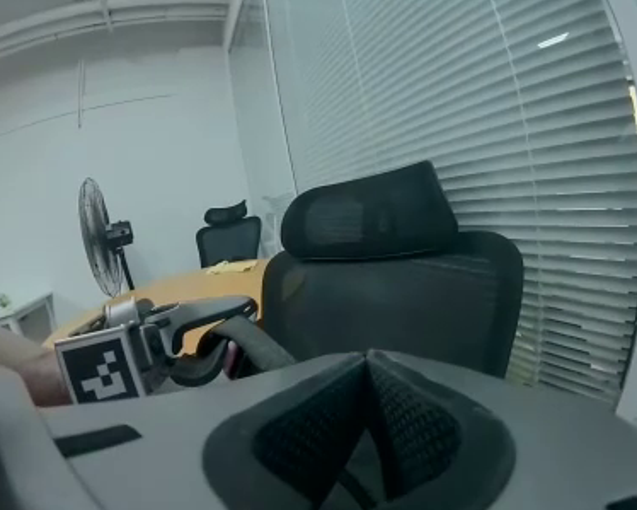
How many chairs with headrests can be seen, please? There are two chairs with headrests.
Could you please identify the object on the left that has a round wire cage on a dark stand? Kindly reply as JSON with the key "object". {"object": "fan"}
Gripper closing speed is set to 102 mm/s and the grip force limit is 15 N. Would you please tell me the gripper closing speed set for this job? 102 mm/s
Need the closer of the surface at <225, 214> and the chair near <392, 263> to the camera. The chair near <392, 263>, I think.
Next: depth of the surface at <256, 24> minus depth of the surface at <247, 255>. My estimate is -69 cm.
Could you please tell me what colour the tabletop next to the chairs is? Light orange-brown
